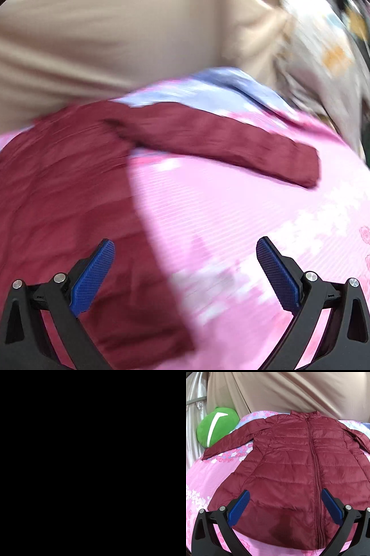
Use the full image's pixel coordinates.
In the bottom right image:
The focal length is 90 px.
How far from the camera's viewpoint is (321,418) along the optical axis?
1.369ft

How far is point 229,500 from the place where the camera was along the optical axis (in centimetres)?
17.2

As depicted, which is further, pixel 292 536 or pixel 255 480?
pixel 255 480

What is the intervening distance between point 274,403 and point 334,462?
47.3 cm

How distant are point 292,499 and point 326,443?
27.3 cm

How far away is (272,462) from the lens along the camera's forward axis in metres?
0.261

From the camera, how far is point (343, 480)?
0.566 ft

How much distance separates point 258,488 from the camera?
19.5 cm

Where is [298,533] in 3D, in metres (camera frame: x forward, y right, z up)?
(0.109, 0.032, -0.116)

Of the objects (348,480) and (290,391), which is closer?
(348,480)

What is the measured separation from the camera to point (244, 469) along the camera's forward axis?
25.1 centimetres

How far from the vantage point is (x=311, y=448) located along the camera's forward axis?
303 mm

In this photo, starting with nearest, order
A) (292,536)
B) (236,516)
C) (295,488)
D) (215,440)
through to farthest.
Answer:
(236,516) < (292,536) < (295,488) < (215,440)

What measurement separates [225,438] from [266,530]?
527 millimetres

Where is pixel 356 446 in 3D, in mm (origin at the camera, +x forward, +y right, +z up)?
(273, 359, 83)

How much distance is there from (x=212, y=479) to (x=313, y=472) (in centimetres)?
35.7

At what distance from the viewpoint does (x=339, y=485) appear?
0.166 metres
